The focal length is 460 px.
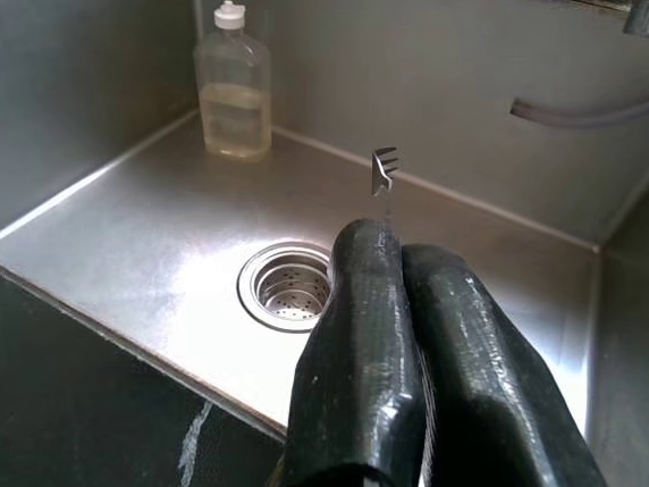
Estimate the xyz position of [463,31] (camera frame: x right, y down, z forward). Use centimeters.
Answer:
(12.2, -18.6, 39.7)

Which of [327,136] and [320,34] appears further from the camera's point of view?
[327,136]

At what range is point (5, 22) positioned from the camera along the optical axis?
347 millimetres

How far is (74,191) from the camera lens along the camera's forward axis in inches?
18.20

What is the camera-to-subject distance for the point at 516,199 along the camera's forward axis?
0.471 meters

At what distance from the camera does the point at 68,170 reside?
0.449m

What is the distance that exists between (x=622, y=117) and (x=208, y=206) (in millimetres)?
389

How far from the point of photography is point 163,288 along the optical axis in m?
0.401

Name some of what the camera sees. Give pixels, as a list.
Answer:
- thin steel fork (386, 169)

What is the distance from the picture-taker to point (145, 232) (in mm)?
443

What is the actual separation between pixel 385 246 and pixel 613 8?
37.3 cm

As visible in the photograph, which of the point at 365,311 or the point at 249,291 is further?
the point at 249,291

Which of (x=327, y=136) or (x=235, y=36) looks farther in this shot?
(x=327, y=136)

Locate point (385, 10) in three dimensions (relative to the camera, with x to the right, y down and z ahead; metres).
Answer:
(0.056, -0.214, 0.418)

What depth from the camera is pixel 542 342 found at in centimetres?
38.5

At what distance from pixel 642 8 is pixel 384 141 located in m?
0.286

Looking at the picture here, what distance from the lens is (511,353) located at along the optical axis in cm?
6.1

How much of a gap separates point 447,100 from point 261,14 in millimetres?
215
